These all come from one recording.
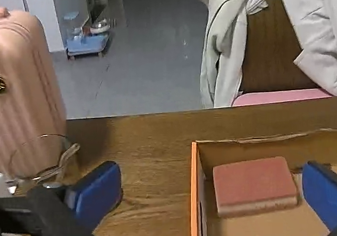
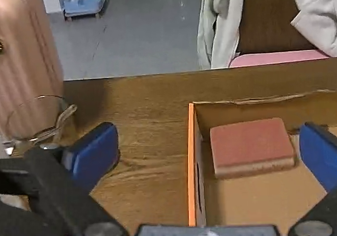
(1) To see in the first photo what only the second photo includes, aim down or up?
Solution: down
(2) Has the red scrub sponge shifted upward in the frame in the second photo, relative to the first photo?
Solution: yes
